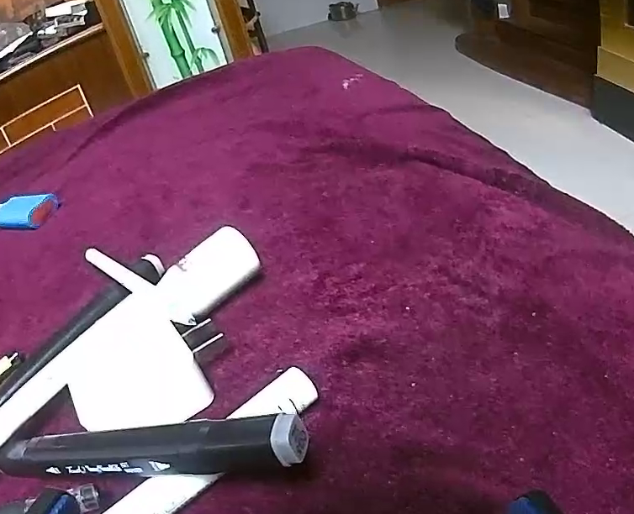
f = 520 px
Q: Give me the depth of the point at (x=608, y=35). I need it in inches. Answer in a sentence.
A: The point at (x=608, y=35) appears at a camera distance of 66.9 in.
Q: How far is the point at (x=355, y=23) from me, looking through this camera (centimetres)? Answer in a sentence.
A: The point at (x=355, y=23) is at a depth of 402.5 cm.
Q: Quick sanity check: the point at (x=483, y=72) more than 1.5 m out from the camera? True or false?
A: true
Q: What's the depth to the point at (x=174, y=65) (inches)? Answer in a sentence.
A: Along the camera's viewing axis, the point at (x=174, y=65) is 49.4 in out.
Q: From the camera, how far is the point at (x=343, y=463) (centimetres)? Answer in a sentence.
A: The depth of the point at (x=343, y=463) is 16.0 cm.
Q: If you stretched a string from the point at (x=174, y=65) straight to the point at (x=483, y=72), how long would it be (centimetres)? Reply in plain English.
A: Straight-line distance, the point at (x=174, y=65) to the point at (x=483, y=72): 188.2 cm.
